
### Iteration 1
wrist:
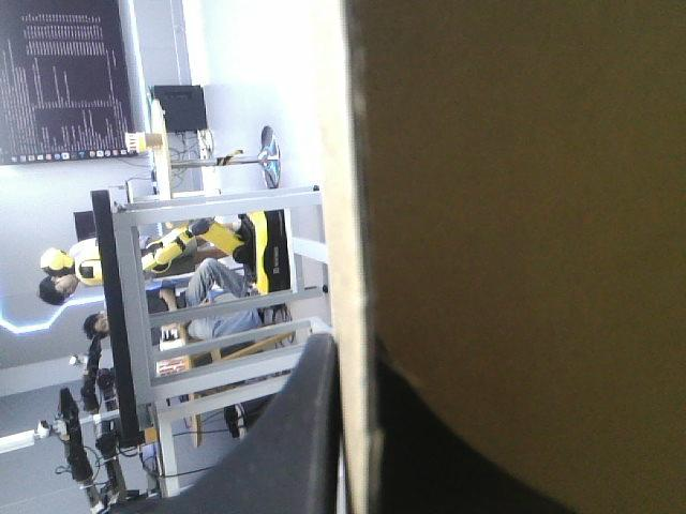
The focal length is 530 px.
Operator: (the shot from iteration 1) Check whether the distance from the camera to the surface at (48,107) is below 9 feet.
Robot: no
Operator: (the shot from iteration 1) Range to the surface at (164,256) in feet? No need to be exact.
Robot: 11

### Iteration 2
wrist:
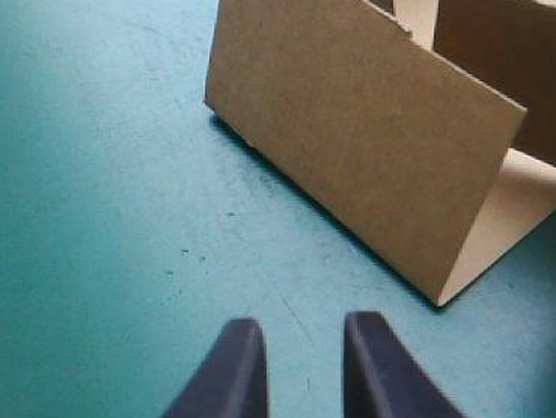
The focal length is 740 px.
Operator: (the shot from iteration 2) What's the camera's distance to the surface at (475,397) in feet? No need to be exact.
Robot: 1
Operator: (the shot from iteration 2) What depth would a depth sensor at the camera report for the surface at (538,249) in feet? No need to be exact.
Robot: 1
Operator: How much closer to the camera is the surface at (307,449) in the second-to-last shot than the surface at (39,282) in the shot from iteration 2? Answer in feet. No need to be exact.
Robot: 1
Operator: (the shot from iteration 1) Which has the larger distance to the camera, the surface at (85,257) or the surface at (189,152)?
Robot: surface at (189,152)
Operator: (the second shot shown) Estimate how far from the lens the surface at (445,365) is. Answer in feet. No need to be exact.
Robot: 1
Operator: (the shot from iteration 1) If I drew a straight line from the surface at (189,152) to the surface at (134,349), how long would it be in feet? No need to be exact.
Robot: 11
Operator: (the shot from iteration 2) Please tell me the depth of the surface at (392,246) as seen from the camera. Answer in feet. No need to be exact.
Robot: 1
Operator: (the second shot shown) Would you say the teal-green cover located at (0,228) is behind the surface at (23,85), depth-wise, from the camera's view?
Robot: no
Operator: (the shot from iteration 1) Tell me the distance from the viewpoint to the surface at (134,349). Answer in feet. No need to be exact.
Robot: 6
